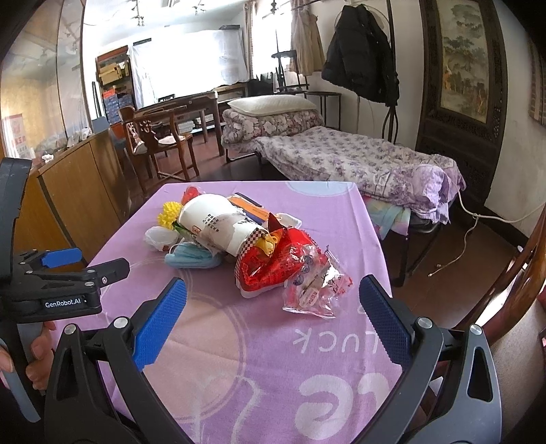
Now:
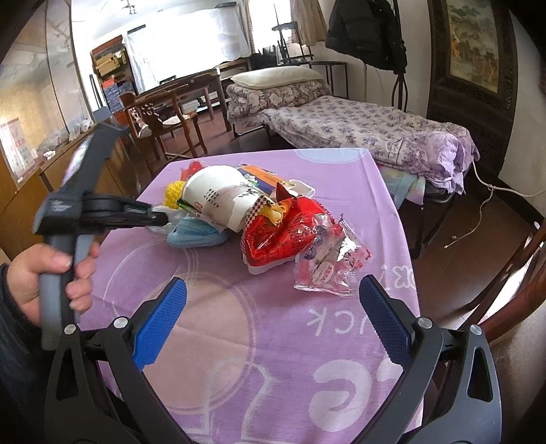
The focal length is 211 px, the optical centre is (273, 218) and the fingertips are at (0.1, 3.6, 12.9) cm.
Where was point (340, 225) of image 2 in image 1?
[326, 255]
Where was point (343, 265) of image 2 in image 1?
[327, 291]
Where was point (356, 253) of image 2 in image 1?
[339, 281]
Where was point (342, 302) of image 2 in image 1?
[325, 323]
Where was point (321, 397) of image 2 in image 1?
[306, 408]
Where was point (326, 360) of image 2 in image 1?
[310, 375]
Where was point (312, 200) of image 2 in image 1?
[301, 231]
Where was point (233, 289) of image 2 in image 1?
[225, 310]
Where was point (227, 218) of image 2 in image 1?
[227, 242]
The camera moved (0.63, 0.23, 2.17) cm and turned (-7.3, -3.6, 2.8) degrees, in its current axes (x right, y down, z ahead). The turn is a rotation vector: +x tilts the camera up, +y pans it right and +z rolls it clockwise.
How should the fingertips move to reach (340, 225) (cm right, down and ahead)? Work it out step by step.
In image 1: (326, 255)
Lens distortion: small
With the camera's turn undone = (326, 255) rotated by (7.3, 3.6, -2.8) degrees = (341, 225)
Disparity in x = 341 - 340 = 1 px, too small to triangulate
Depth by eye: about 18.6 cm
Right of the camera: about 6.1 cm
Down from the camera: about 0.7 cm
Offset = (right, down, depth) - fingertips = (6.1, 0.7, 18.6) - (0.1, 3.6, 12.9) = (6.0, -2.9, 5.7) cm
Is that point where the fingertips would close? no
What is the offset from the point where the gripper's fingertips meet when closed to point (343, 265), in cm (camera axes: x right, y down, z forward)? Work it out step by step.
In image 1: (327, 291)
Lens distortion: small
With the camera's turn undone = (327, 291) rotated by (7.3, 3.6, -2.8) degrees = (342, 260)
Disparity in y = 260 - 265 = -5 px, too small to triangulate
Depth by eye: about 16.7 cm
Right of the camera: about 5.9 cm
Down from the camera: about 4.0 cm
Offset = (right, down, depth) - fingertips = (5.9, 4.0, 16.7) - (0.1, 3.6, 12.9) = (5.8, 0.4, 3.8) cm
Is that point where the fingertips would close? no
